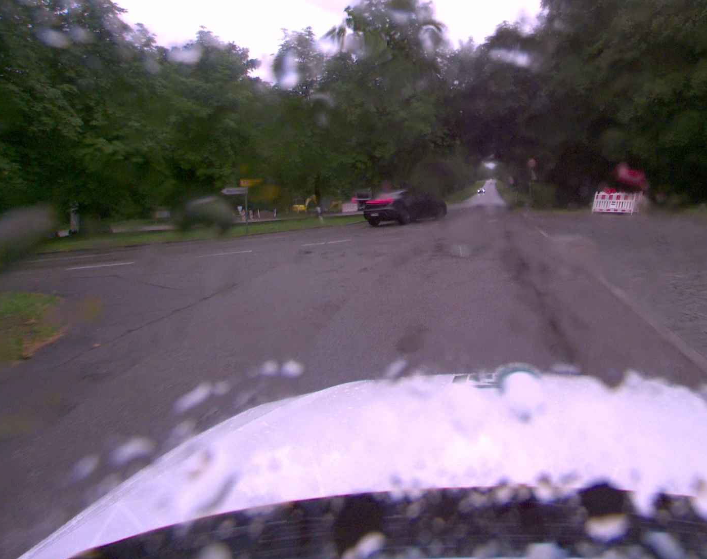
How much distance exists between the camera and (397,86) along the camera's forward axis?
3410cm

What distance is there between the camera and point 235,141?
34.6m

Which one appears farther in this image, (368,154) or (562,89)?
(368,154)

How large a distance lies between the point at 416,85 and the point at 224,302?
30.6 meters

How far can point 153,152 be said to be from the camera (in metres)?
30.4

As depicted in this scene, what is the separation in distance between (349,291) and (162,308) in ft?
9.25

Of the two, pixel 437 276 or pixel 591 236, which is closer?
pixel 437 276

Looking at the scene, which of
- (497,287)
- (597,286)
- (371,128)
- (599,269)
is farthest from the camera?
(371,128)

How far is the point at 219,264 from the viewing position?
13996mm

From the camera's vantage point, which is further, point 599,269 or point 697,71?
point 697,71

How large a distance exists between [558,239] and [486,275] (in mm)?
5850

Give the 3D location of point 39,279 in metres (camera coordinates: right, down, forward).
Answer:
(-7.17, -0.19, 14.47)

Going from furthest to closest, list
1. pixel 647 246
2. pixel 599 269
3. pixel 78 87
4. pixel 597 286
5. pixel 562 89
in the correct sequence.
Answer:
pixel 78 87 → pixel 562 89 → pixel 647 246 → pixel 599 269 → pixel 597 286

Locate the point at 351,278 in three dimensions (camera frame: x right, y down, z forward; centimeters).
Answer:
(3, -3, 925)

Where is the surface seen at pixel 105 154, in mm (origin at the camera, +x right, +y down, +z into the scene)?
(-11739, -6284, 27828)

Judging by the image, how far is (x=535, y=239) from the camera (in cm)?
1282

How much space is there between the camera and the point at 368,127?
40.2 m

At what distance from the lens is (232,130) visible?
34.4 metres

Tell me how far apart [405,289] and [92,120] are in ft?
91.5

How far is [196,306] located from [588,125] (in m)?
35.8

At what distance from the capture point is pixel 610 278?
697cm

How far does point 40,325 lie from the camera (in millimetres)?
8040

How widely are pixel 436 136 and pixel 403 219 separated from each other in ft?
48.1
